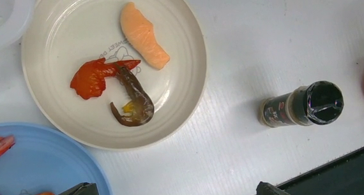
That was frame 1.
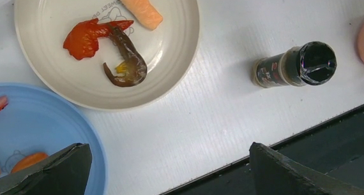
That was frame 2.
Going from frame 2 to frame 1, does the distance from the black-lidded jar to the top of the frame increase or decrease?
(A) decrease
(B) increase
(B)
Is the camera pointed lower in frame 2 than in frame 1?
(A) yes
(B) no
(A)
